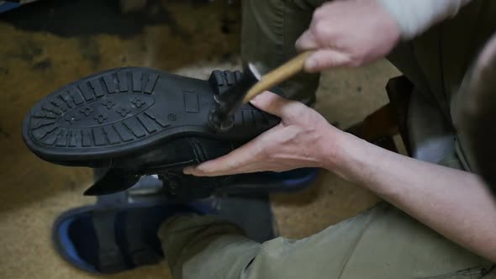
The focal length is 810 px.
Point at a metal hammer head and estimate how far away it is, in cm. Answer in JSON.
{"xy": [232, 100], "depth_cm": 91.7}
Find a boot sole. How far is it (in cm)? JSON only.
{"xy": [131, 115], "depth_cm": 96.4}
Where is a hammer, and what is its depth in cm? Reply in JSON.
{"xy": [250, 90], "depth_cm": 90.4}
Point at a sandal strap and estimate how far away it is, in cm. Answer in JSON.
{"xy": [108, 242], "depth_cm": 128.0}
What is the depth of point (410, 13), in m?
0.893
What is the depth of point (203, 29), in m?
1.486
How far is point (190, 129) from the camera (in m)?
0.970
